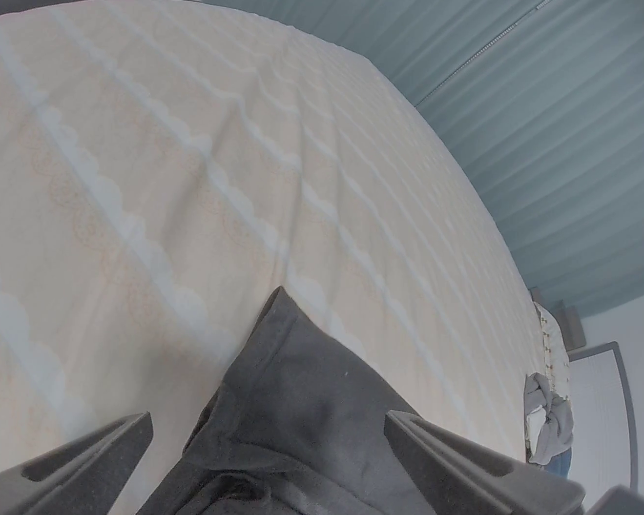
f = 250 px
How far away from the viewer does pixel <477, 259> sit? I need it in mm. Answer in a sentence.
The depth of pixel <477, 259> is 539 mm.
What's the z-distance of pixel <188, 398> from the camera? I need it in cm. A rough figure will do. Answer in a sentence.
Pixel <188, 398> is at a depth of 10 cm.
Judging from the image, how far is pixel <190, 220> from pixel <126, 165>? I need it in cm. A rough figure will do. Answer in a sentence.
Taking depth into account, pixel <190, 220> and pixel <126, 165> are 6 cm apart.
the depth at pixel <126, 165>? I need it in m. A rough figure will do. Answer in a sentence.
Pixel <126, 165> has a depth from the camera of 0.13 m.
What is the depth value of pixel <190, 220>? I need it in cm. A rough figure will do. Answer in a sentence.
From where the picture was taken, pixel <190, 220> is about 14 cm away.
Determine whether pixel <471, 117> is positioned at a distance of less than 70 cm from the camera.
No.
